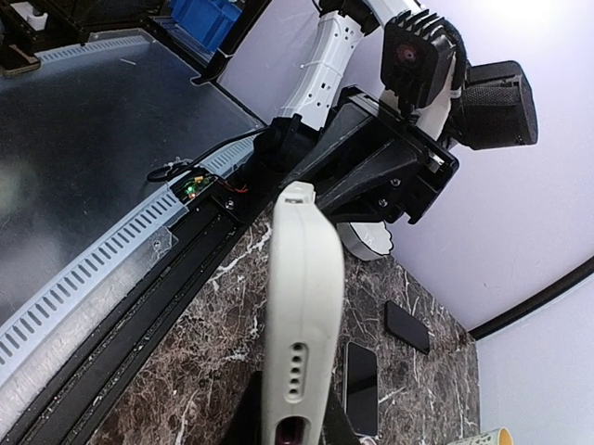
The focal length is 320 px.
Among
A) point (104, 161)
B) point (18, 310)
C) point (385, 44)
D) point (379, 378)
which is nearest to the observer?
point (385, 44)

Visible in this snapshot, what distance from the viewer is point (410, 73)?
0.490 ft

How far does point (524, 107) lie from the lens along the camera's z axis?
0.174 metres

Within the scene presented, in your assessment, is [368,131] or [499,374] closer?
[368,131]

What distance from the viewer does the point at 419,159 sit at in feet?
0.597

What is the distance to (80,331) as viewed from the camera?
249 mm

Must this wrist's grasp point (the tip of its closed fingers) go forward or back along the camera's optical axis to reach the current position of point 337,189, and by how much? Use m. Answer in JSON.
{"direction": "forward", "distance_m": 0.084}

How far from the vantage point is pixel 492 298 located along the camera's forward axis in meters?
0.746

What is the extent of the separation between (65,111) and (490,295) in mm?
1030

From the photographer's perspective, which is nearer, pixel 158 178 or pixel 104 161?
pixel 104 161

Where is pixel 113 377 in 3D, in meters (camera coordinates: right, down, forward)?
(-0.166, 0.147, 0.247)

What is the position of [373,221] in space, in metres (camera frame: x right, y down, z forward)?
(0.060, -0.001, 0.219)

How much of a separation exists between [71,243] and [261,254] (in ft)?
0.861

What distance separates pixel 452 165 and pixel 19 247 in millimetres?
393

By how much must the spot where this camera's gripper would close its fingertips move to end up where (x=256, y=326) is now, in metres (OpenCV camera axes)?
(-0.040, 0.079, 0.292)

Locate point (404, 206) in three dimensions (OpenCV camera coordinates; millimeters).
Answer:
(83, -12, 218)

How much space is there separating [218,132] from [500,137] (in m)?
0.487

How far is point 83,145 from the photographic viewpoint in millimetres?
365

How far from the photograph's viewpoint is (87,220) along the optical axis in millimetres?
317

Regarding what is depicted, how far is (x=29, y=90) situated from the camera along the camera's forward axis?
341mm

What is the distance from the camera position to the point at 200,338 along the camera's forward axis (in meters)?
0.330

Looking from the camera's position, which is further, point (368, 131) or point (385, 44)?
point (368, 131)

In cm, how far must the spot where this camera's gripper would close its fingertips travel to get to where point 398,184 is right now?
14.9

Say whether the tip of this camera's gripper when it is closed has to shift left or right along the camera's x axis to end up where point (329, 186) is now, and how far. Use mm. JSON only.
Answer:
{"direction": "right", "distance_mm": 24}

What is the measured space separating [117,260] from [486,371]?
89.7 centimetres

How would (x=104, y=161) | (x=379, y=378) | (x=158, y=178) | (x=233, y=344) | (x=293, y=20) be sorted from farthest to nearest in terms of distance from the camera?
(x=293, y=20), (x=379, y=378), (x=158, y=178), (x=104, y=161), (x=233, y=344)

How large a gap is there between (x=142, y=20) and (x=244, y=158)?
20.14 inches
